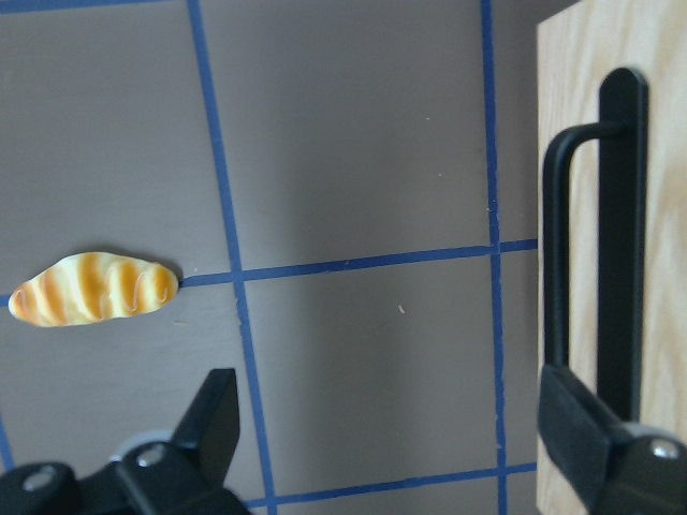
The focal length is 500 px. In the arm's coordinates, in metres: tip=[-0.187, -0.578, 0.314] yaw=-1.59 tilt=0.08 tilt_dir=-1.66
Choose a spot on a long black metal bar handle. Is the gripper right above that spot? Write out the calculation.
Long black metal bar handle: pixel (618, 131)
Spot straight below the gripper: (346, 231)
Gap right in the image ≈ 0.135 m
Gap up in the image ≈ 0.077 m
Image right, in the arm's axes = (cos(yaw), sin(yaw)) = (cos(-1.59), sin(-1.59)) = (-0.019, -1.000)
Image up, in the arm's axes = (-sin(yaw), cos(yaw)) = (1.000, -0.019)
Move = gap right × image right + gap up × image up = 0.135 × (-0.019, -1.000) + 0.077 × (1.000, -0.019) = (0.074, -0.136) m
Goal = tip + move = (-0.187, -0.578) + (0.074, -0.136) = (-0.113, -0.714) m
Length of the move = √(0.074² + (-0.136)²) = 0.155 m
Lined up (within 0.02 m)? 0.155 ≥ 0.02, so no
